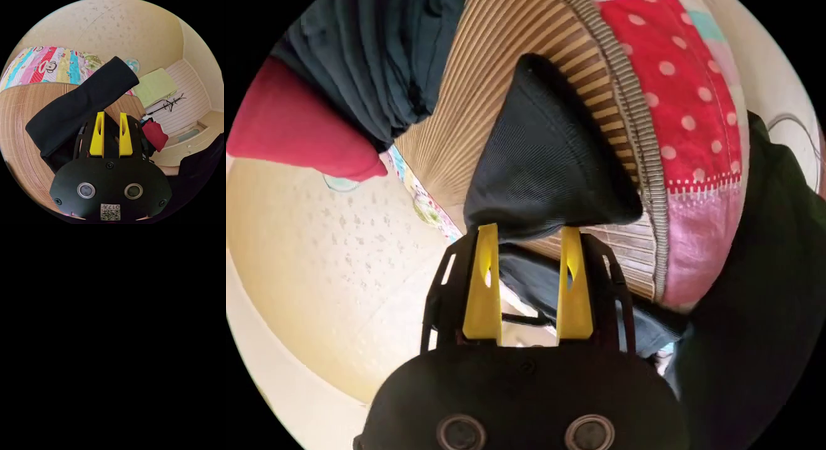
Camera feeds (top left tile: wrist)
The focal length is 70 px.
**Question:** Determine whether point <161, 144> is positioned at a distance of less than 40 centimetres from the camera. (Y/N)
**Answer:** N

**Question:** Estimate the distance between the camera and point <159, 143>.
**Answer:** about 55.9 centimetres

**Question:** Find the depth of point <88, 58>.
**Answer:** about 69.8 centimetres

**Question:** Not the pixel distance, the real one: how far is point <88, 58> from point <161, 144>?
**Answer:** about 144.4 centimetres

**Question:** Give me the depth of point <127, 111>.
**Answer:** about 79.5 centimetres

